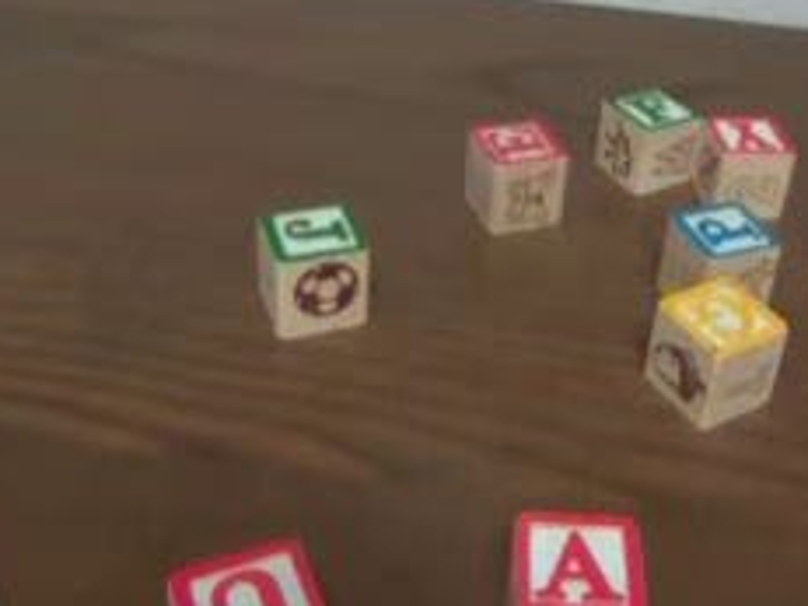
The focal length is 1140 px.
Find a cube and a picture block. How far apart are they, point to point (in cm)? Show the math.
Cube: pixel (718, 334), depth ≈ 34.3 cm
Picture block: pixel (316, 260), depth ≈ 35.6 cm
Gap in the image plane ≈ 12.5 cm
Depth gap = 35.6 - 34.3 = 1.3 cm
Distance = √(gap in the image plane² + depth gap²) = √(12.5² + 1.3²) = 12.6 cm
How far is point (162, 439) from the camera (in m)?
0.33
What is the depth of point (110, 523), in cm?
29.9
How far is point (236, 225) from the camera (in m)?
0.42
